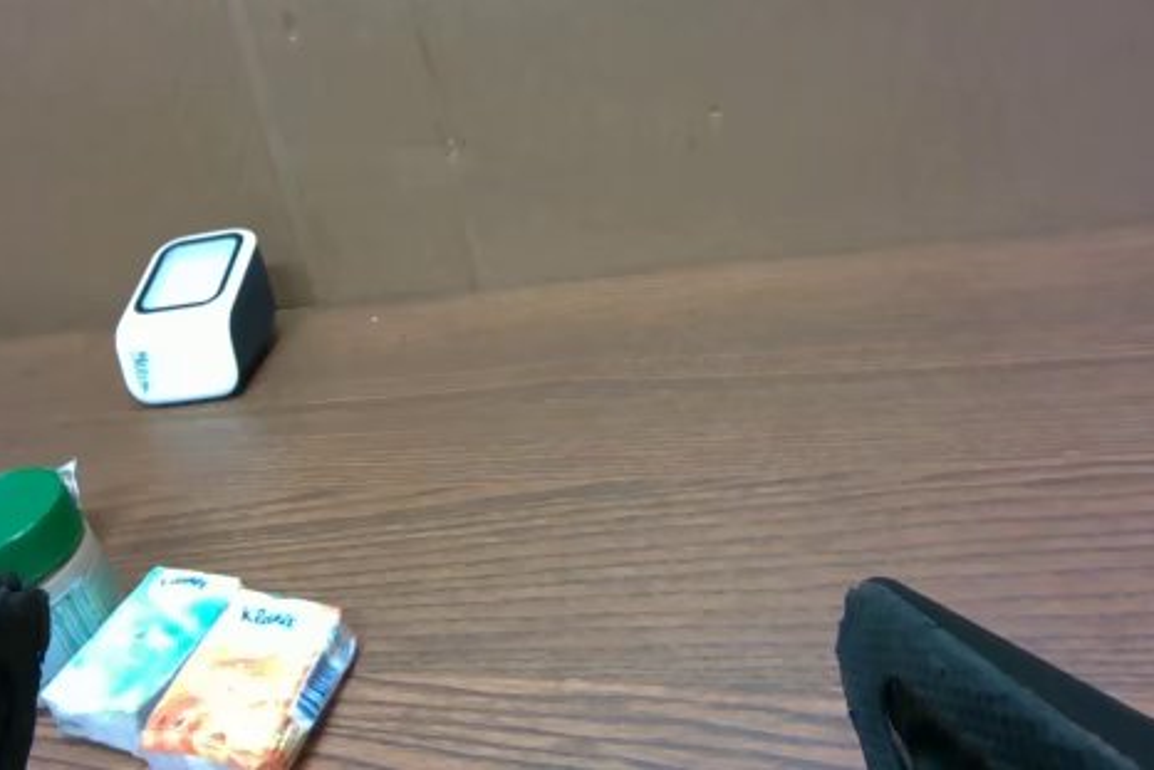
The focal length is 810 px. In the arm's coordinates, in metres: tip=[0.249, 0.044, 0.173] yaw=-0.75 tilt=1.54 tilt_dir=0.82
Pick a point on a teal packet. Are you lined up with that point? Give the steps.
Teal packet: pixel (105, 692)
Spot straight below the gripper: below the image
Error right in the image ≈ -0.172 m
Error up in the image ≈ 0.144 m
Image right, in the arm's axes = (cos(yaw), sin(yaw)) = (cos(-0.75), sin(-0.75)) = (0.732, -0.682)
Image up, in the arm's axes = (-sin(yaw), cos(yaw)) = (0.682, 0.732)
Move = error right × image right + error up × image up = -0.172 × (0.732, -0.682) + 0.144 × (0.682, 0.732) = (-0.028, 0.223) m
Goal = tip + move = (0.249, 0.044) + (-0.028, 0.223) = (0.221, 0.267) m
Distance to move = √((-0.028)² + 0.223²) = 0.225 m
Lined up (within 0.02 m)? 0.225 ≥ 0.02, so no
